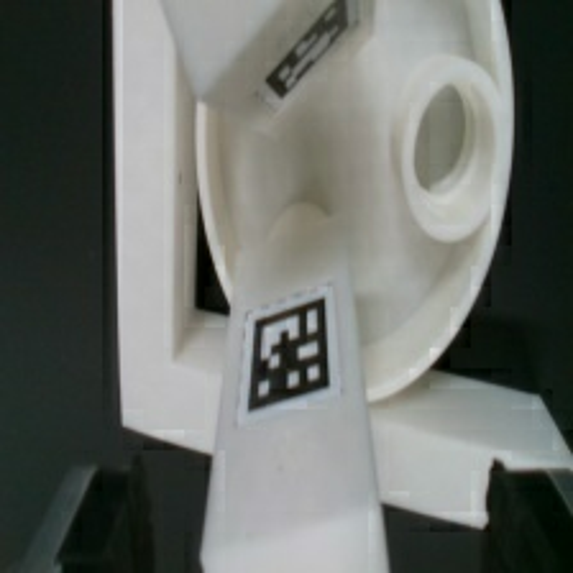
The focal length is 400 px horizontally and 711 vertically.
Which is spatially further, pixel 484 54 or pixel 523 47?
pixel 523 47

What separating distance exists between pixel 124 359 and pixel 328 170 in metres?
0.088

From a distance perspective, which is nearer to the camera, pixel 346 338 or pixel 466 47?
pixel 346 338

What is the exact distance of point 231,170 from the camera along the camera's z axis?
0.157 metres

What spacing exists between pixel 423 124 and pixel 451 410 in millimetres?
64

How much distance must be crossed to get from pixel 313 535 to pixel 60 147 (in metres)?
0.148

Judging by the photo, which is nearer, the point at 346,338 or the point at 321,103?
the point at 346,338

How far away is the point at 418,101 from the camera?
0.417 ft

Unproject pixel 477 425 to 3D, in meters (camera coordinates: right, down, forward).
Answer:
(0.071, 0.031, 0.155)

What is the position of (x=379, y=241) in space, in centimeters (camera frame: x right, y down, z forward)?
(3.5, -0.9, 15.8)

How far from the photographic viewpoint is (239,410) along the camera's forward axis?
0.321 ft

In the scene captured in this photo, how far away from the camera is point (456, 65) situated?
12.4 centimetres

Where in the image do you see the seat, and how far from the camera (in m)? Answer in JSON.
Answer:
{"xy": [333, 180], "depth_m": 0.154}

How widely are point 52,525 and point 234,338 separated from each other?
52mm

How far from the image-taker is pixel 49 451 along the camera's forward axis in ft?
0.655

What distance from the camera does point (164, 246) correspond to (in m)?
0.146

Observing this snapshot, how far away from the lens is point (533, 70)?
15.1 cm

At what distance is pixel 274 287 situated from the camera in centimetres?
12.0
